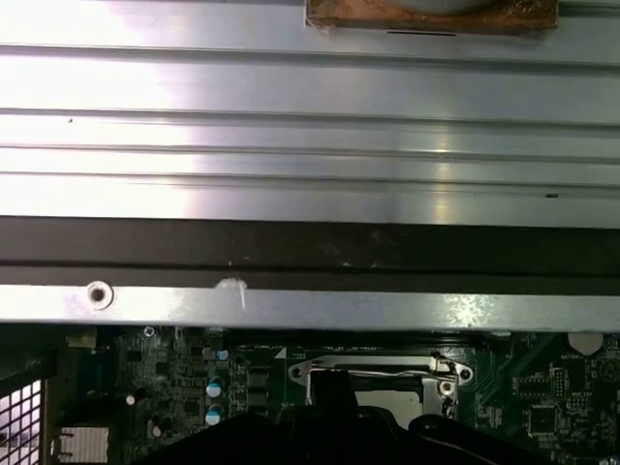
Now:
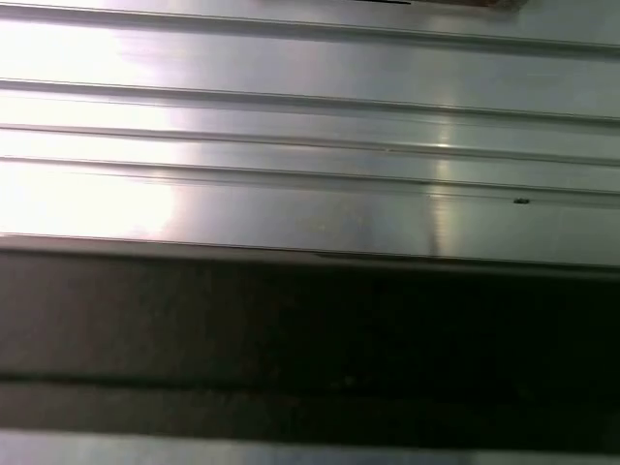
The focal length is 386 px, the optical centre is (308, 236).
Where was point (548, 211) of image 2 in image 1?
[573, 204]
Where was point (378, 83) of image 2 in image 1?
[429, 102]
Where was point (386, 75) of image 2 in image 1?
[435, 95]
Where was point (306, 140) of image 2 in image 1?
[371, 152]
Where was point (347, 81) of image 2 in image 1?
[404, 102]
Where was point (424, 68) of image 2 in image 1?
[467, 88]
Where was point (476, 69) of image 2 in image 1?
[510, 88]
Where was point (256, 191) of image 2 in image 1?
[330, 195]
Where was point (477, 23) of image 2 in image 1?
[509, 50]
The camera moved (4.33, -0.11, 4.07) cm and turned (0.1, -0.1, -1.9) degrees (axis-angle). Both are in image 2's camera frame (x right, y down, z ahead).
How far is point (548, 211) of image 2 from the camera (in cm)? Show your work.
Same point in image 1: (573, 204)
Lens distortion: small
With the camera's turn undone = (573, 204) rotated by (-0.1, 0.1, 1.9) degrees = (575, 213)
Parallax in x = 575 − 548 = 27 px
Pixels from centre = 575 − 308 = 267 px
Depth = (focal length × move right − pixels from centre × move ahead) / parallax = (386 × 4.33 − 267 × 4.07) / 27 = (1671.38 − 1086.69) / 27 = 584.69 / 27 = 21.7 cm
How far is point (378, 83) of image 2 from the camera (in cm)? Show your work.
Same point in image 1: (429, 102)
Lens distortion: small
With the camera's turn undone = (429, 102) rotated by (-0.1, 0.1, 1.9) degrees = (434, 107)
Parallax in x = 434 − 378 = 56 px
Pixels from centre = 434 − 308 = 126 px
Depth = (focal length × move right − pixels from centre × move ahead) / parallax = (386 × 4.33 − 126 × 4.07) / 56 = (1671.38 − 512.82) / 56 = 1158.56 / 56 = 20.7 cm
